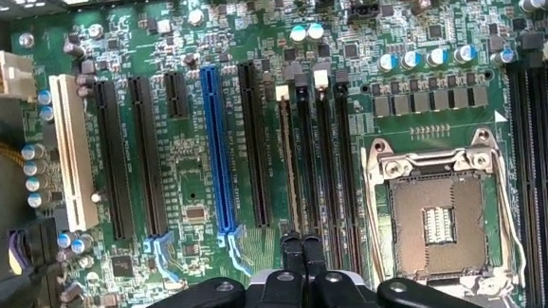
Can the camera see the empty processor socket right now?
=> yes
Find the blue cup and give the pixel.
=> I don't see a blue cup.
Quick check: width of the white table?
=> There isn't a white table in this view.
